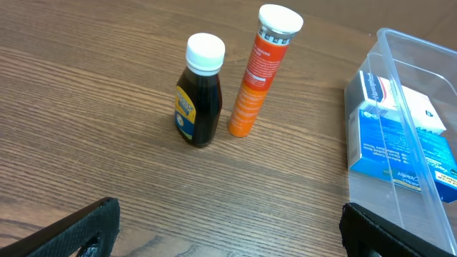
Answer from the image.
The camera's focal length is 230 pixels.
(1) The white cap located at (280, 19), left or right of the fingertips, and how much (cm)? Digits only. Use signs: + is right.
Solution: 3.9
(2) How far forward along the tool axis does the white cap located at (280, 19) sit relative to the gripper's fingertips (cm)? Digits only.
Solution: 11.8
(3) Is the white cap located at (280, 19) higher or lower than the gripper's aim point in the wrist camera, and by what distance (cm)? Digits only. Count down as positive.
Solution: -7.0
